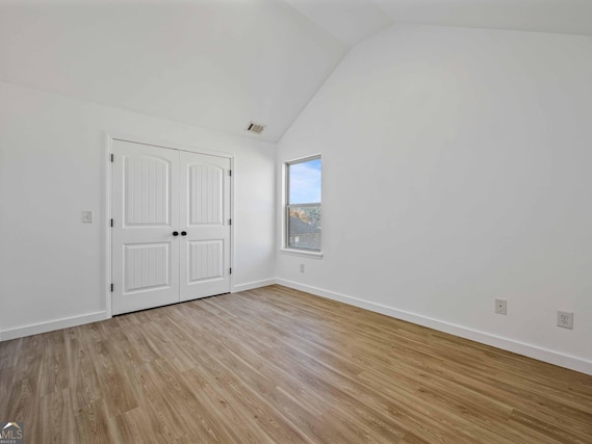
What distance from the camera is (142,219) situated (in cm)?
324

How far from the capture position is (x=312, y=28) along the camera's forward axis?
3.12 m

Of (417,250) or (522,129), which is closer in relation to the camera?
(522,129)

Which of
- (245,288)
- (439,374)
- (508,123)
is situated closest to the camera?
(439,374)

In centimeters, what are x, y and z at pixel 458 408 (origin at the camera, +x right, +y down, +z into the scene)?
(94, 108, 164)

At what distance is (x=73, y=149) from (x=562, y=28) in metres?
4.28

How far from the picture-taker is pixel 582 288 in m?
2.09

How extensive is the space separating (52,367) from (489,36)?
442 centimetres

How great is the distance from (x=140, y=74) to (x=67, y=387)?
2809 millimetres

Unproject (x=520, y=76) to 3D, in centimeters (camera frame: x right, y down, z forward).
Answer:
(183, -119, 231)

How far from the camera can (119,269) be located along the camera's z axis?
3078mm

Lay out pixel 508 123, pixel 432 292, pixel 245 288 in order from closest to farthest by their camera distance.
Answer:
pixel 508 123
pixel 432 292
pixel 245 288

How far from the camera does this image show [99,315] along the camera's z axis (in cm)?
292

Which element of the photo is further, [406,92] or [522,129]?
[406,92]

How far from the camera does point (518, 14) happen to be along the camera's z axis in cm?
201

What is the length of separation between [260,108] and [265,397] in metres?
3.41

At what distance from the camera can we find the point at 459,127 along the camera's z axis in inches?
104

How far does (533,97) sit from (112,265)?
4.27 meters

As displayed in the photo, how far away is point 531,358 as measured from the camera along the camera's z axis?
225 cm

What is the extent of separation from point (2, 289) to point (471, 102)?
456cm

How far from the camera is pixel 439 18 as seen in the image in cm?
256

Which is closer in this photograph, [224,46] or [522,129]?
[522,129]

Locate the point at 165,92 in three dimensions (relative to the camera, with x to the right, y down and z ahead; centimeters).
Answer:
(-147, -147, 310)
